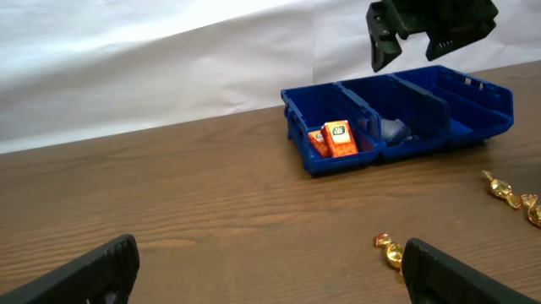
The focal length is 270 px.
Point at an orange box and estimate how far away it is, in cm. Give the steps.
Location: (336, 133)
Opposite edges: (326, 142), (352, 134)
Apparent size = √((352 - 326)² + (142 - 134)²) = 27 px
True size ≈ 3.8 cm
Depth = focal length · true size / apparent size = 270 · 3.8 / 27 = 38.0 cm
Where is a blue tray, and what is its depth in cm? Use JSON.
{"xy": [414, 100], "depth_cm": 42.2}
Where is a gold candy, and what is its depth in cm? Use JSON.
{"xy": [382, 239], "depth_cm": 28.6}
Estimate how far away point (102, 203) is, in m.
0.401
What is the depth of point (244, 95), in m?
0.604
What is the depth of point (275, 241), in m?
0.307
